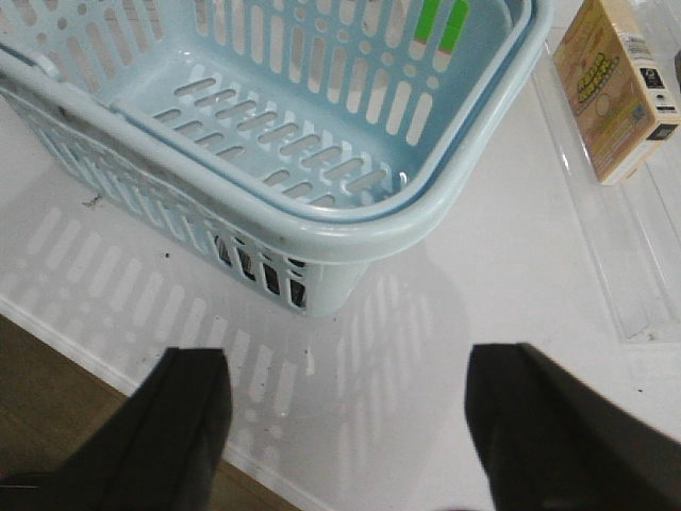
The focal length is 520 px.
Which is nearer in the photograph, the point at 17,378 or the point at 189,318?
the point at 189,318

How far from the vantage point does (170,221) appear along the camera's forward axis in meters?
0.350

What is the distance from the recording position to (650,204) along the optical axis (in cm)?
46.0

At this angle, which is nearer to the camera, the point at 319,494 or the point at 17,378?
the point at 319,494

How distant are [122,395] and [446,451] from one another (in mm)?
216

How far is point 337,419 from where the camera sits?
0.348 m

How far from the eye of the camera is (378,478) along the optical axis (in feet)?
1.094

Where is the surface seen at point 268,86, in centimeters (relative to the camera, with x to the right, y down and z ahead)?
(-6.0, -13.8, 46.4)

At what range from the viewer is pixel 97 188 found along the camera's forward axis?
388 mm

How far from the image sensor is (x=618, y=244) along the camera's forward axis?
437mm

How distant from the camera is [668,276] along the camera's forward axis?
0.427 meters

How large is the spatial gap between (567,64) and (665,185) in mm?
142

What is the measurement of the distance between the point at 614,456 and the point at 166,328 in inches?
13.09

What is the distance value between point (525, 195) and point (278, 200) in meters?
0.309

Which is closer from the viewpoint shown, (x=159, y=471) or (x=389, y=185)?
(x=159, y=471)

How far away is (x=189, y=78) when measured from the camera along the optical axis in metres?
0.467

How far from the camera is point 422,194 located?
0.216 metres

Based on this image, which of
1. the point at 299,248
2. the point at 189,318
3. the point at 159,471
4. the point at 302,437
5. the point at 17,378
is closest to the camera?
the point at 159,471

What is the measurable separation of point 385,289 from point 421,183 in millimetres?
189

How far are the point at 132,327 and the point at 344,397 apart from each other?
15.3 cm

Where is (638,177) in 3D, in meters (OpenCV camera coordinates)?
(0.270, -0.059, 0.473)

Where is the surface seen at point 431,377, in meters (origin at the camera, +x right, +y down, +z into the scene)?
(0.066, 0.094, 0.367)

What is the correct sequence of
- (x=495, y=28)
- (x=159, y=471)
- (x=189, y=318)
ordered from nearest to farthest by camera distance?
(x=159, y=471), (x=495, y=28), (x=189, y=318)
